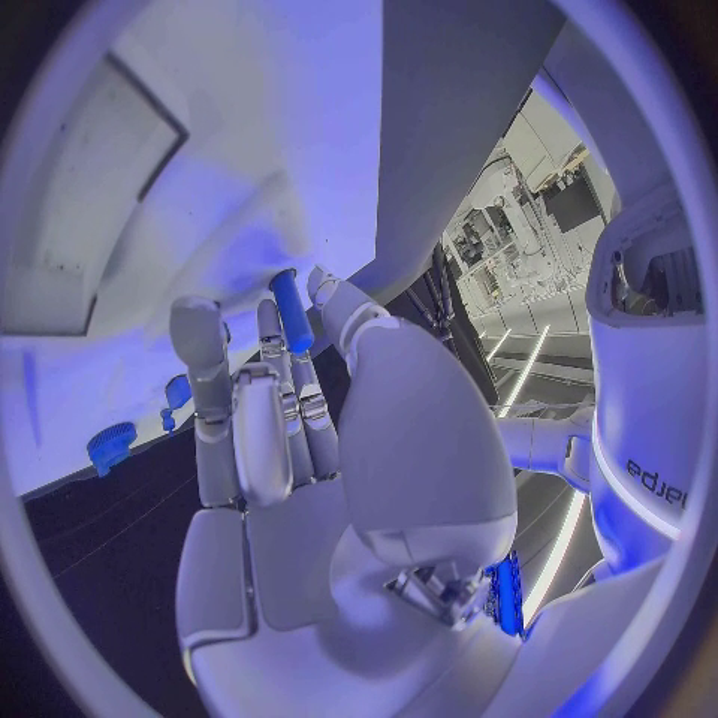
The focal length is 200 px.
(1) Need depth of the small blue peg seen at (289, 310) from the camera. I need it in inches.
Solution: 4.5 in
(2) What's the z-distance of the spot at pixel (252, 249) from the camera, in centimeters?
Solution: 8.9 cm
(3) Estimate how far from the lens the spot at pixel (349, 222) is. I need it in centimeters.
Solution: 12.9 cm
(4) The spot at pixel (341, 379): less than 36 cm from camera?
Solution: no
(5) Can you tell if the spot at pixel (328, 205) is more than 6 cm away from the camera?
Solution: yes
